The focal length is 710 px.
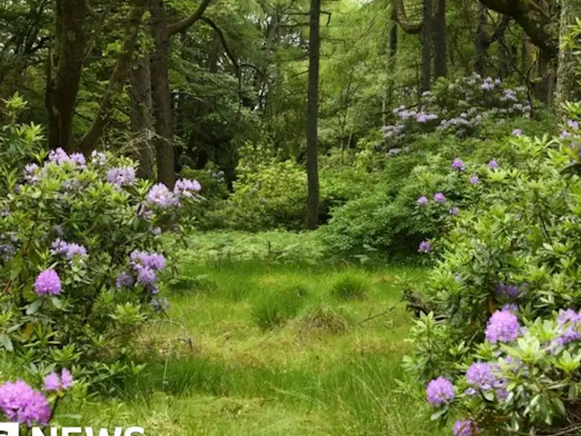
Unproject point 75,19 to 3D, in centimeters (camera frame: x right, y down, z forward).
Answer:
(-153, -142, 522)

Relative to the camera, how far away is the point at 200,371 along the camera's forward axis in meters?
3.73

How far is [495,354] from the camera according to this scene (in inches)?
74.0

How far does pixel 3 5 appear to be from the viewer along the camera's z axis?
31.7 feet

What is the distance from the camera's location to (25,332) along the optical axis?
111 inches

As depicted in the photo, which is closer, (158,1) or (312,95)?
(158,1)

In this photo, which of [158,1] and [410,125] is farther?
[410,125]

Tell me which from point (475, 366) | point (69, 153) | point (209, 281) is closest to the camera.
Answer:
point (475, 366)

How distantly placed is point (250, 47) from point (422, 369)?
1942 centimetres

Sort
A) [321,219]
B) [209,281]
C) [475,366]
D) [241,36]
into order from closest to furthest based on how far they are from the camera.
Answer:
[475,366]
[209,281]
[321,219]
[241,36]

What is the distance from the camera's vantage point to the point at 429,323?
270cm

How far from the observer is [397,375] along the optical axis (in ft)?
11.3

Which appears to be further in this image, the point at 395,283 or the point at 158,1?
the point at 158,1

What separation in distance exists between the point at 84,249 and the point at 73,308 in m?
0.33

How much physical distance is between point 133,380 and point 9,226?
94cm

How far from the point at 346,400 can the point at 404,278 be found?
1.44 meters

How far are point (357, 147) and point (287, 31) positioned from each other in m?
7.99

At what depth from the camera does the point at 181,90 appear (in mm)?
19079

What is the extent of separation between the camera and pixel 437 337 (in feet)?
8.85

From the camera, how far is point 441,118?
37.2ft

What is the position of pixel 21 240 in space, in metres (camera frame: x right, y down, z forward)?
(-1.23, 0.10, 3.36)

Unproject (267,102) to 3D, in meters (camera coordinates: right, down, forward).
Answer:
(-0.74, -3.75, 23.23)

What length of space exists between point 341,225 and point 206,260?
66.7 inches
